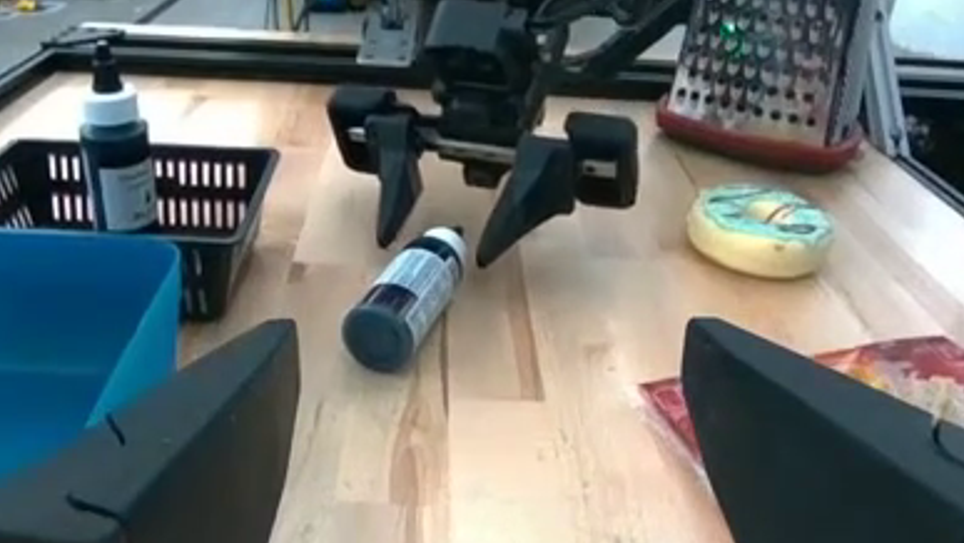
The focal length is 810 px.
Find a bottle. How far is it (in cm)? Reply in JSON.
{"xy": [392, 320], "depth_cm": 35.8}
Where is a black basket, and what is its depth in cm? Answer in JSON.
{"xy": [26, 190], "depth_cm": 45.8}
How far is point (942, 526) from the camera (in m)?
0.062
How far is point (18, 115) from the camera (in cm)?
63.3
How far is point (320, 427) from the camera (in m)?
0.339
